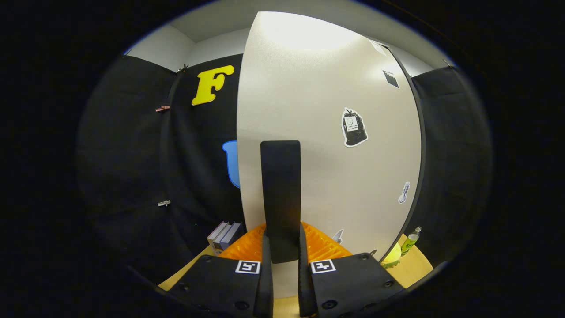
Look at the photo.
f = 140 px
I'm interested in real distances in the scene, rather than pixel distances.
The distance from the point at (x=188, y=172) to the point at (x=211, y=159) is 19 cm.
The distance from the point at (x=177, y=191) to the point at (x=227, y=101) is 69 cm.
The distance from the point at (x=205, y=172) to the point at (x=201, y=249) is 69 cm.
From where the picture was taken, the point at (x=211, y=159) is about 71 cm away.
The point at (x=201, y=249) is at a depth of 75 cm.
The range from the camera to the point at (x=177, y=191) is 70 cm.
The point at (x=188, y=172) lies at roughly 71 cm from the camera.
